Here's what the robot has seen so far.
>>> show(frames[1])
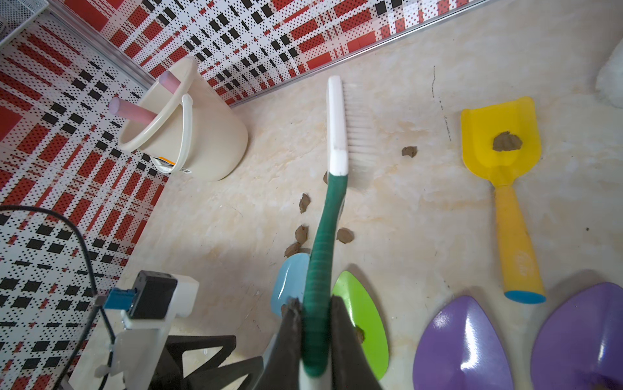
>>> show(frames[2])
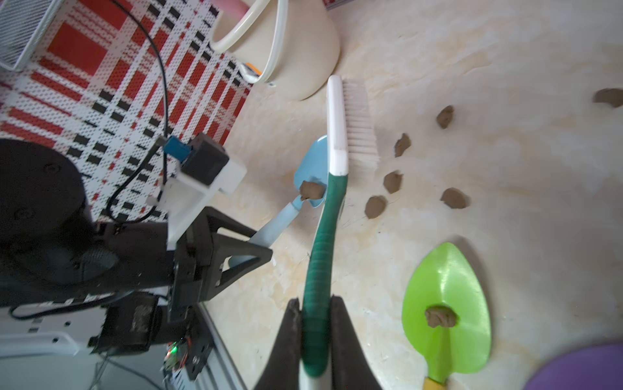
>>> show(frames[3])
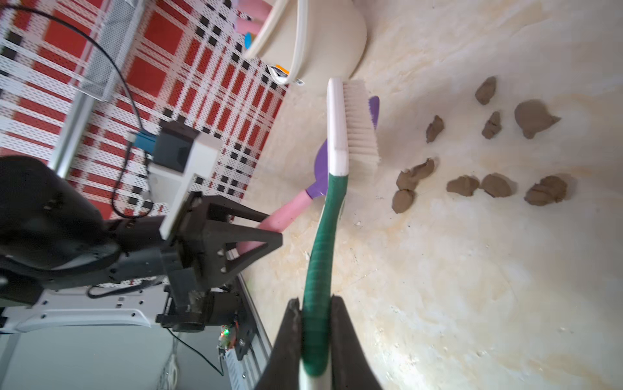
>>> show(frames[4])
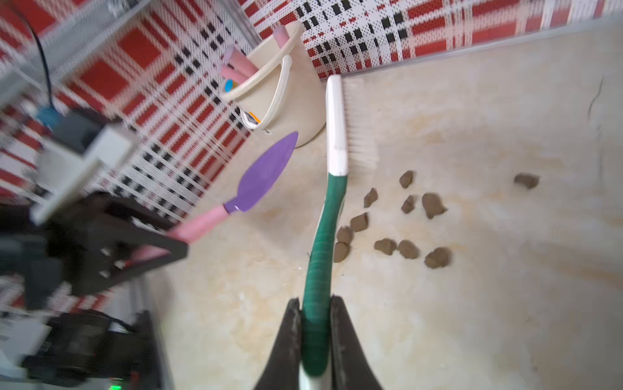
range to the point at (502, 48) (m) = 0.365
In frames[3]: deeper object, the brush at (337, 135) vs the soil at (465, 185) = soil
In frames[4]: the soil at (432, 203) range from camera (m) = 0.276
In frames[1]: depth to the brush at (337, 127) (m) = 0.128
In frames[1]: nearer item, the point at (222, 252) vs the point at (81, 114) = point at (222, 252)
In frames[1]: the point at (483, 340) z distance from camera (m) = 0.187
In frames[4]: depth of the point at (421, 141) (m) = 0.347
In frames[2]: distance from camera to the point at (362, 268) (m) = 0.275
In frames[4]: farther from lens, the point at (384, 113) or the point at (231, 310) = point at (384, 113)
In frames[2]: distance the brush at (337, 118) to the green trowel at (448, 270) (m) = 0.181
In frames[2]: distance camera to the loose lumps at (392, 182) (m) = 0.286
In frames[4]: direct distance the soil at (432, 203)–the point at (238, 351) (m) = 0.333
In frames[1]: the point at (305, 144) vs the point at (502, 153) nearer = point at (502, 153)
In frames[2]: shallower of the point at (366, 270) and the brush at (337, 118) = brush at (337, 118)
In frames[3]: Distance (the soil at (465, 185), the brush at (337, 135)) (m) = 0.168
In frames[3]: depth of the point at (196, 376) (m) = 0.558
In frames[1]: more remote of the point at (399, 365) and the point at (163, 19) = point at (163, 19)
